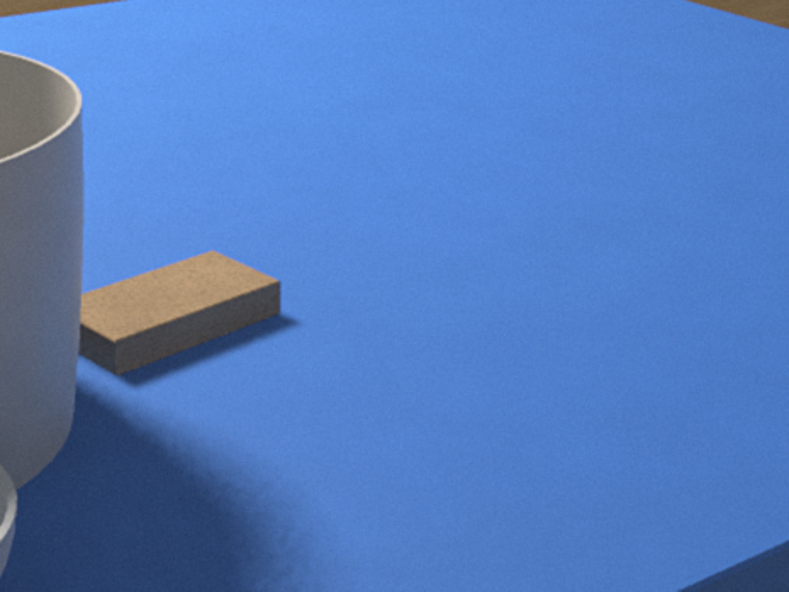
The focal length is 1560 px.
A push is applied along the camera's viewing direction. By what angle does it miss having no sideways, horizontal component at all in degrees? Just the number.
65
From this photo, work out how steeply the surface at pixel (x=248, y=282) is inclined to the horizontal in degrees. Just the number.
2
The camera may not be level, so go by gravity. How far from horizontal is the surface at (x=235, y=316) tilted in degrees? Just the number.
90
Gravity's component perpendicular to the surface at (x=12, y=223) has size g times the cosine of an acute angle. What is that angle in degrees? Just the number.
88
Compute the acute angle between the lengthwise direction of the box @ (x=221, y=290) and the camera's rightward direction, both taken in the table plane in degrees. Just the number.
46
